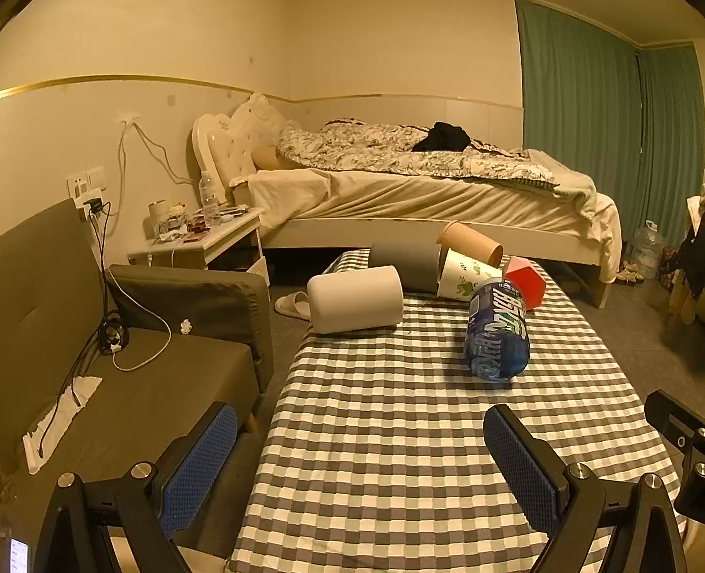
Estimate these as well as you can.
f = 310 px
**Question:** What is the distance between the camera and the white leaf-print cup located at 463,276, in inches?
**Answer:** Approximately 15.0 inches.

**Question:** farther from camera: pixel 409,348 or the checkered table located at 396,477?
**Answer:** Pixel 409,348.

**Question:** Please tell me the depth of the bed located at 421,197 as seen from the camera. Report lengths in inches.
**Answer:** Approximately 49.4 inches.

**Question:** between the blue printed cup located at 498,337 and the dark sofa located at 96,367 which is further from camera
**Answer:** The dark sofa.

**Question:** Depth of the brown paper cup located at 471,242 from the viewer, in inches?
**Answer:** Approximately 17.2 inches.

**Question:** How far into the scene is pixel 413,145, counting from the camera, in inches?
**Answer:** Approximately 67.7 inches.

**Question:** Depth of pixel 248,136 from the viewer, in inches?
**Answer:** Approximately 61.6 inches.

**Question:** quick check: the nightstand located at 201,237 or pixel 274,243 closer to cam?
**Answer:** The nightstand located at 201,237.

